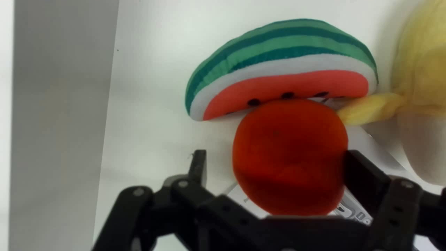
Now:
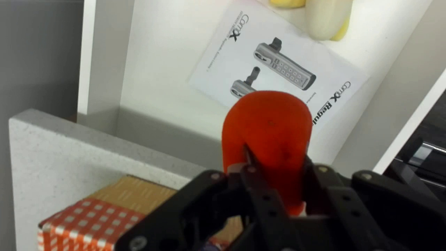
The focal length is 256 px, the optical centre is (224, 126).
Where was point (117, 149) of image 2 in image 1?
out of view
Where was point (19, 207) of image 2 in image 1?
out of view
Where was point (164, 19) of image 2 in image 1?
[153, 154]
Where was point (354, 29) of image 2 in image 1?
out of view
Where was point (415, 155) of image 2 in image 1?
out of view
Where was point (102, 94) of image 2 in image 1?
out of view
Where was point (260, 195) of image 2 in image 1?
on the gripper
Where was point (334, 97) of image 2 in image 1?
out of view
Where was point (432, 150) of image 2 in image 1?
out of view
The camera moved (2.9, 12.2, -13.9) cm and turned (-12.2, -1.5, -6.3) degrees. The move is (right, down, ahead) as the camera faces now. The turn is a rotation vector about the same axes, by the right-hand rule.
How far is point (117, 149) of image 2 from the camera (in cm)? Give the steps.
Same point in image 1: out of view, so can't triangulate
Estimated depth ≈ 28.6 cm
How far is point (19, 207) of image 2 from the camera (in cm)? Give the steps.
Same point in image 1: out of view, so can't triangulate
Estimated depth ≈ 33.9 cm
